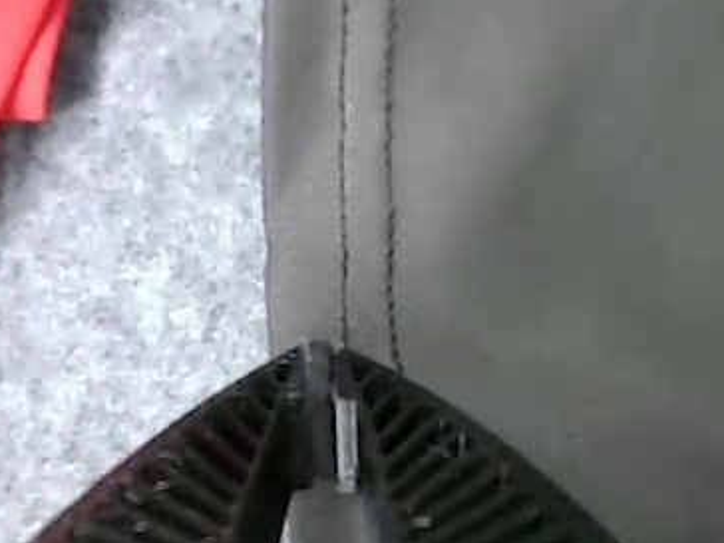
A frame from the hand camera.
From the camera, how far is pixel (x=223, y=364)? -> about 135 millimetres
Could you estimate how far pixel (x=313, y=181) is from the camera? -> about 124 millimetres
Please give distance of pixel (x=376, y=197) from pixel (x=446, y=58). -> about 21 millimetres
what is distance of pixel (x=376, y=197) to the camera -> about 125 millimetres
